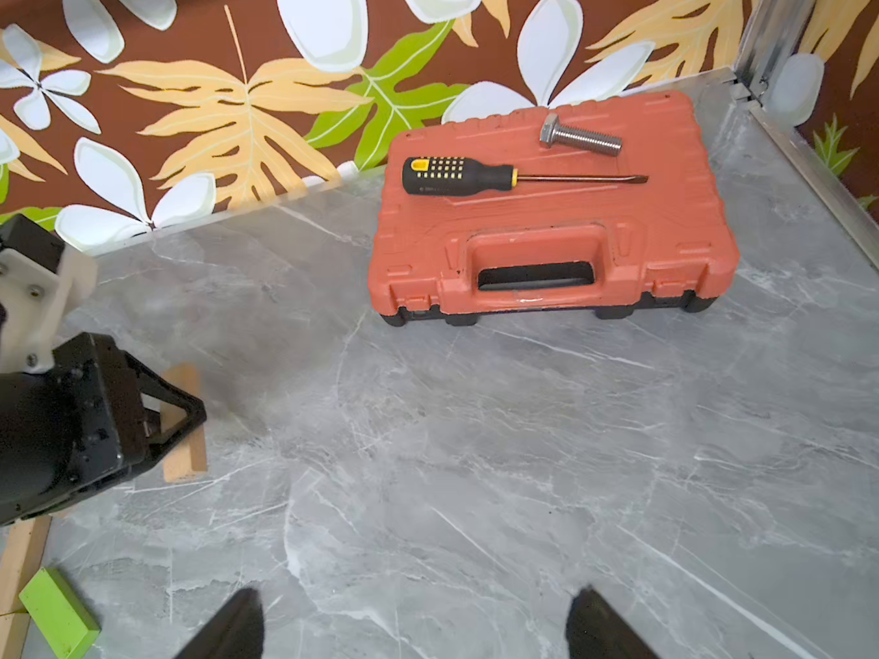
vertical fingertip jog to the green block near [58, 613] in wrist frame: down by 0.215 m
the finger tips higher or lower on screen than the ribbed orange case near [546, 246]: lower
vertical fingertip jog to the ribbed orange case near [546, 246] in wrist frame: up by 0.012 m
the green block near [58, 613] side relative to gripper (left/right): left
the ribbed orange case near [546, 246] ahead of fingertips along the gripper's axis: 0.280 m
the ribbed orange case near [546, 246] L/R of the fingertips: right
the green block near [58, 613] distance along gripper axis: 0.150 m
